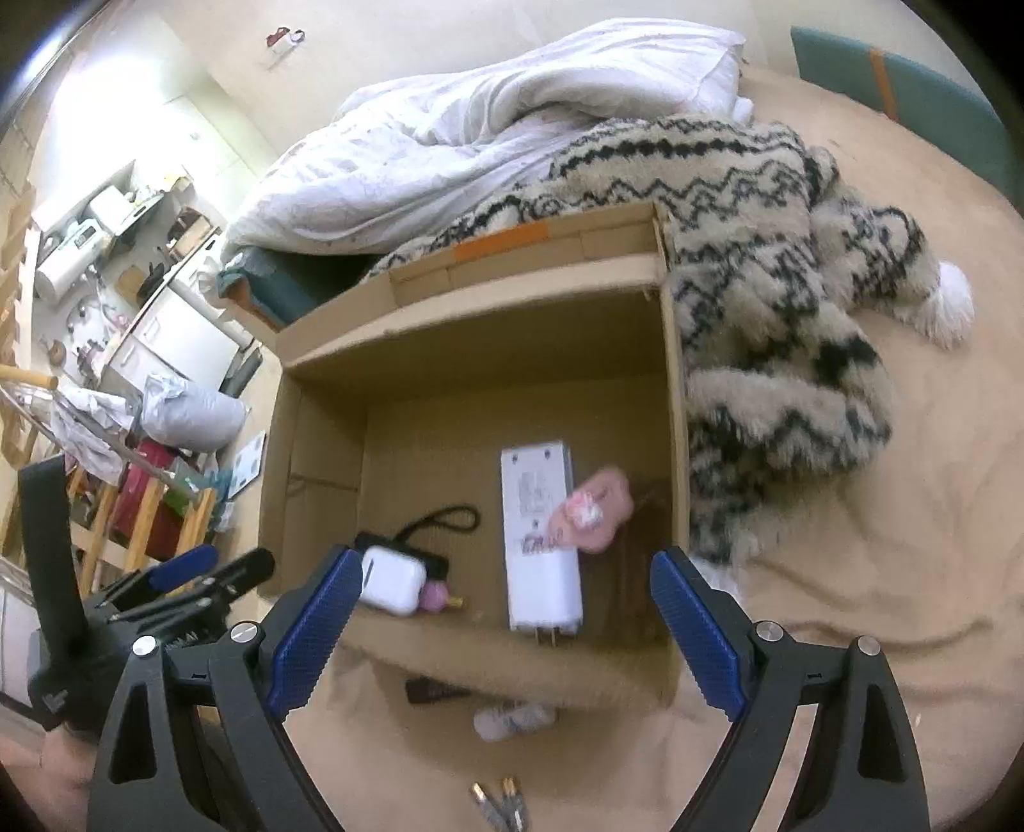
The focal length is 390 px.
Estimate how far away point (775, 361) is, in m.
0.205
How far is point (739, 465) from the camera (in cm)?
21.0
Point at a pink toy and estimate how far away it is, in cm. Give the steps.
Position in the image: (599, 507)
Edges: (563, 545), (628, 481)
Apparent size = √((628 − 563)² + (545 − 481)²) = 91 px
Actual size ≈ 5.2 cm
Distance from the camera = focal length × actual size ÷ apparent size = 390 × 5.2 ÷ 91 = 22.3 cm
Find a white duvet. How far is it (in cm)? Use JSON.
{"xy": [464, 145], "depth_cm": 52.9}
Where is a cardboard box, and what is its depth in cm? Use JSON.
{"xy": [400, 406], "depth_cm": 34.5}
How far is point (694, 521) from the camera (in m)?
0.215
